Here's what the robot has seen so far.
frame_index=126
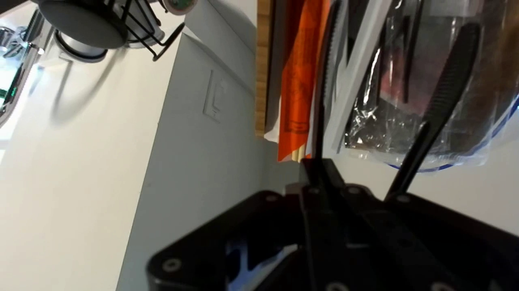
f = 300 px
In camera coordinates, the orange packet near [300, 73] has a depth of 21.0 centimetres.
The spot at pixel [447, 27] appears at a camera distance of 19.4 centimetres.
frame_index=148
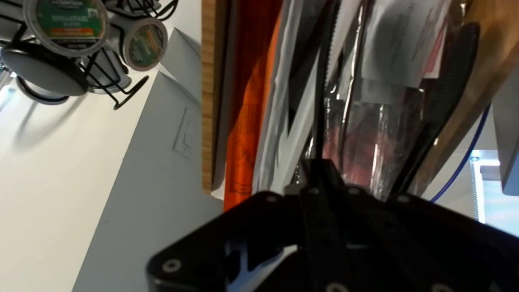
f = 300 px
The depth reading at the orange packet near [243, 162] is 23.2 centimetres.
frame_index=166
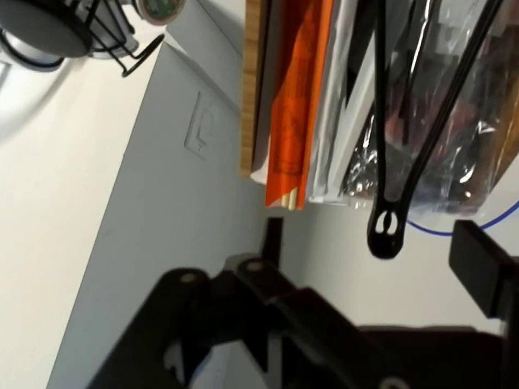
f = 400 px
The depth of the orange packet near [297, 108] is 24.6 centimetres.
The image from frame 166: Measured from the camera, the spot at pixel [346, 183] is 27.5 centimetres away.
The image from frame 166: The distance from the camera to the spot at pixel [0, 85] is 88.7 centimetres.
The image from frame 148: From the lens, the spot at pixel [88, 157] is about 62.9 centimetres away.
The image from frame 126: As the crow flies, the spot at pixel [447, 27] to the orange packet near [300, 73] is 9.9 centimetres.
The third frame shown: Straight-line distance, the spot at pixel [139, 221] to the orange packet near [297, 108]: 47.3 centimetres.
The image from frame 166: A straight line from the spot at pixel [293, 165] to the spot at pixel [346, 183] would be 4.1 centimetres long.
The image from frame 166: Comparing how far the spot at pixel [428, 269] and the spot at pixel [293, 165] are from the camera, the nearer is the spot at pixel [293, 165].
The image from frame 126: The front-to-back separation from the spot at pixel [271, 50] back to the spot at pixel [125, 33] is 6.6 centimetres.
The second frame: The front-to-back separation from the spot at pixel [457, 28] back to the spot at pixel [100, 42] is 3.4 centimetres.
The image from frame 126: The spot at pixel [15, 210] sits 75.4 centimetres from the camera.
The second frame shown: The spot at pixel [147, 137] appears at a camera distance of 63.1 centimetres.
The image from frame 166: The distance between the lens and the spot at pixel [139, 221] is 65.6 centimetres.
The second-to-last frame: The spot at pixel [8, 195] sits 69.0 centimetres from the camera.
